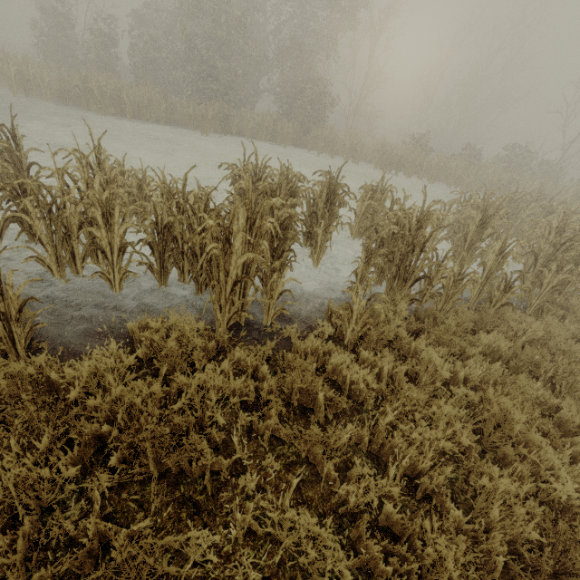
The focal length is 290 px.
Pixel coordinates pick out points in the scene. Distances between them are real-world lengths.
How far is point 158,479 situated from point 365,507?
1769 mm

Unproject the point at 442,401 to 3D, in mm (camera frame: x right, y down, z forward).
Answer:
(1657, 1205, 3146)

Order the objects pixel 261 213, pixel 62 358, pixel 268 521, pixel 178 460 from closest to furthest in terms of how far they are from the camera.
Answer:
pixel 268 521, pixel 178 460, pixel 62 358, pixel 261 213

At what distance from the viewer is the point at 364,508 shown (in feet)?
8.48

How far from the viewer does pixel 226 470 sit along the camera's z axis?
8.61 feet

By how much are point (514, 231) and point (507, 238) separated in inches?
279

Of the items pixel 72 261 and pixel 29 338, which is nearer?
pixel 29 338

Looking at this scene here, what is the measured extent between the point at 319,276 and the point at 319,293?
0.66m

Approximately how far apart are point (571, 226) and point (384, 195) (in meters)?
4.32

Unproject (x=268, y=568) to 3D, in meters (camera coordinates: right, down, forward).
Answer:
(-0.16, 2.06, 2.14)

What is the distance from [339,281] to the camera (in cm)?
612

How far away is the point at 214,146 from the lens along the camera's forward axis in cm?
1595

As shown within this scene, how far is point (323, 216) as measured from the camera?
6195mm

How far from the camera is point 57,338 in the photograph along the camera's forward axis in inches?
138

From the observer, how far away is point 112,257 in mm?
4062

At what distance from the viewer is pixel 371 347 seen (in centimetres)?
408

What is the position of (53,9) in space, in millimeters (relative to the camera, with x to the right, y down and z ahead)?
(-16459, -19555, 20219)

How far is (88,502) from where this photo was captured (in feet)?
7.39

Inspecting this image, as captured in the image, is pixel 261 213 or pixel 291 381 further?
pixel 261 213

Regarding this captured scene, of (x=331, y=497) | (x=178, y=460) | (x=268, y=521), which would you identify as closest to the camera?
(x=268, y=521)

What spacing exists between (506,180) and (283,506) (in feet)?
76.3

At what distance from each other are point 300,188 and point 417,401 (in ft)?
13.8

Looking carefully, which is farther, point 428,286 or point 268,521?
point 428,286
